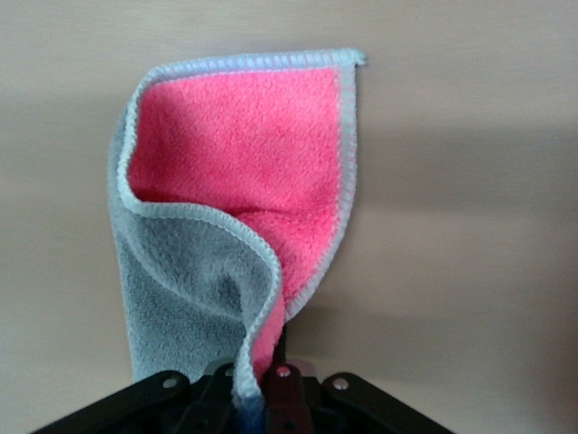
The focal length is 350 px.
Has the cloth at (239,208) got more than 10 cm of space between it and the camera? Yes
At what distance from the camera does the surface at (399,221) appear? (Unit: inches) Approximately 5.6 in
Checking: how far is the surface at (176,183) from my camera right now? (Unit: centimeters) Approximately 14.1 cm
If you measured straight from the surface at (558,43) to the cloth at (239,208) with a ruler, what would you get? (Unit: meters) Approximately 0.124 m
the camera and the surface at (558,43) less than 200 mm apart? Yes
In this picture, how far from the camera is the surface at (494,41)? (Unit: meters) Approximately 0.116 m
